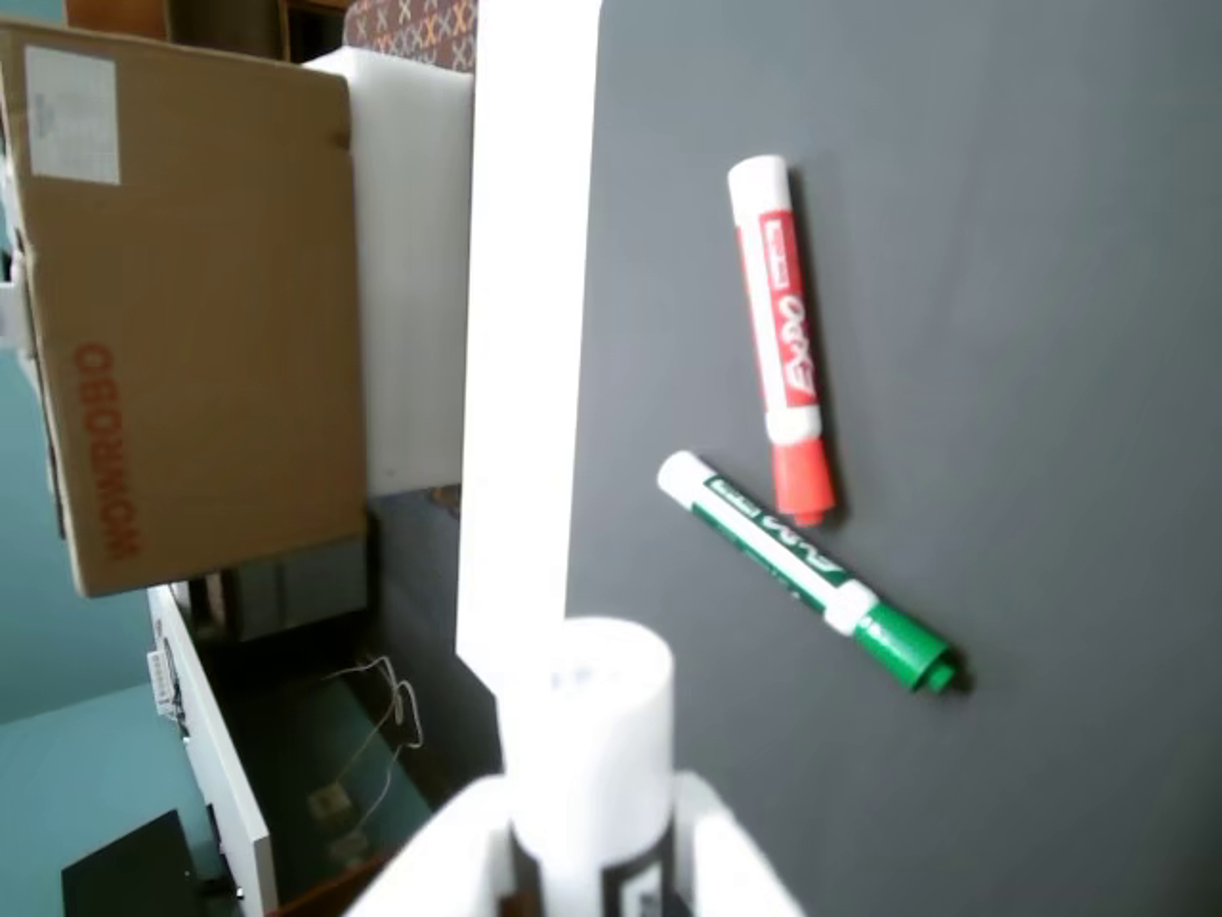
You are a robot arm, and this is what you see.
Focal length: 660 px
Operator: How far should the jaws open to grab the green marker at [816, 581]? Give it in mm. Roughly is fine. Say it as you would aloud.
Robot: sixteen millimetres
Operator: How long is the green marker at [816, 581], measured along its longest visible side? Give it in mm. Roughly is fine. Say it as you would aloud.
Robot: one hundred twenty-six millimetres
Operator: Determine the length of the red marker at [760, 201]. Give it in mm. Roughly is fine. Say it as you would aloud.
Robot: one hundred twenty-seven millimetres
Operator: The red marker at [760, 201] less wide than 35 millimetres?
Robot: yes
